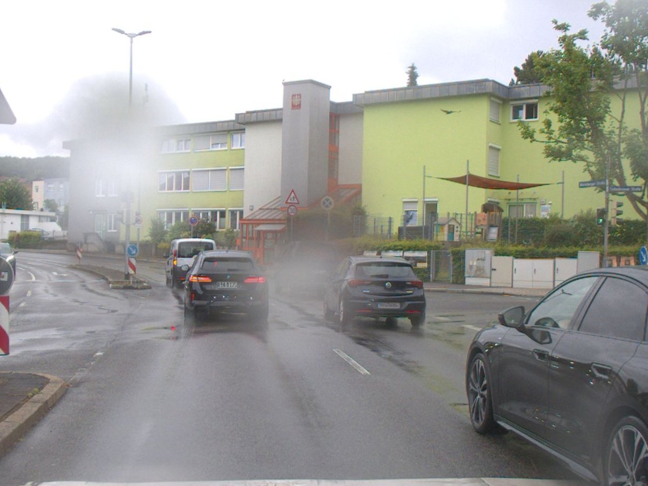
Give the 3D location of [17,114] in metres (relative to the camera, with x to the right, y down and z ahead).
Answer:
(-2.96, -1.19, 8.30)

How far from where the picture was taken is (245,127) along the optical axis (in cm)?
6775

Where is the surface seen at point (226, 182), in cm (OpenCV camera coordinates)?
(-805, -474, 7222)

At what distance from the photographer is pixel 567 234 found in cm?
4466

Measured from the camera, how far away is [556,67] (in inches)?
1401

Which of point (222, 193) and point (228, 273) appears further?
point (222, 193)

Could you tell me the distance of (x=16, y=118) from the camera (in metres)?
8.37

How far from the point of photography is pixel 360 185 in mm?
62335

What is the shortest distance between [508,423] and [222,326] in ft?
39.5

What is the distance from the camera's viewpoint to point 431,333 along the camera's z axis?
17877 millimetres

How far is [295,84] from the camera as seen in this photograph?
60.2 meters

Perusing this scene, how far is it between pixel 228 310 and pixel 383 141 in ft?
135

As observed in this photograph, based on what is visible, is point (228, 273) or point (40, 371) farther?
point (228, 273)

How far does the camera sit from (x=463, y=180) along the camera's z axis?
45723mm

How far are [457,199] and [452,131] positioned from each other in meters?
4.11

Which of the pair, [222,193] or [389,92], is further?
[222,193]

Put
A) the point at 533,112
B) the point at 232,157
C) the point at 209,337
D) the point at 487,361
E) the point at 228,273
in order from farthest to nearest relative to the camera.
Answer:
the point at 232,157 > the point at 533,112 > the point at 228,273 > the point at 209,337 > the point at 487,361

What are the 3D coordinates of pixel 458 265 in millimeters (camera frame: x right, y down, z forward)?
(5573, 893, 37027)

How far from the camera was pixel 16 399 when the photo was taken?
887 centimetres

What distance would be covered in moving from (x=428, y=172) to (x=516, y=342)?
50.2 m

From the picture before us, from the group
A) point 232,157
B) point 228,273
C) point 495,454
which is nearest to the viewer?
point 495,454

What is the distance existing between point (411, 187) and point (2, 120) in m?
49.8

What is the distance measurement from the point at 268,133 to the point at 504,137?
18647 mm
